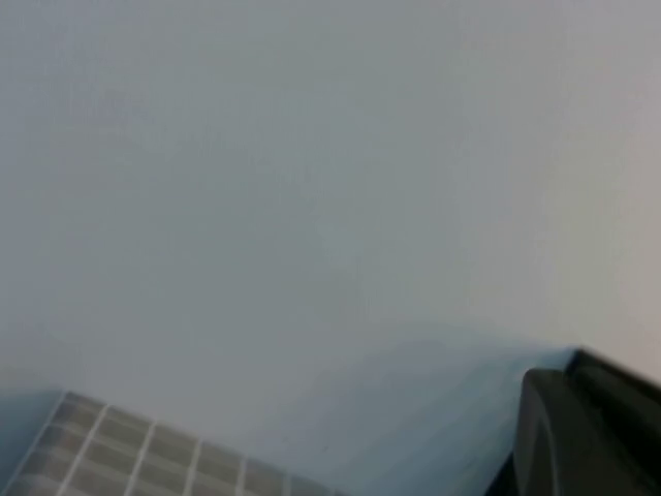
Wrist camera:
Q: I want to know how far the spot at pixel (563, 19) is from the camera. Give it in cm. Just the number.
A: 50.6
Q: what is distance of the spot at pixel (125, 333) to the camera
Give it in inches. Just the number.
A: 23.2
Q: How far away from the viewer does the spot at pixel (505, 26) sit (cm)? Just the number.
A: 50.5
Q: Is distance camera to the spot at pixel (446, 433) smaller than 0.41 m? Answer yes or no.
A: no
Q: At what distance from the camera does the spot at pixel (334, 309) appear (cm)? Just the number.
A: 59.4
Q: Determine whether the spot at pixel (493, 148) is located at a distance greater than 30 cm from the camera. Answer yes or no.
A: yes
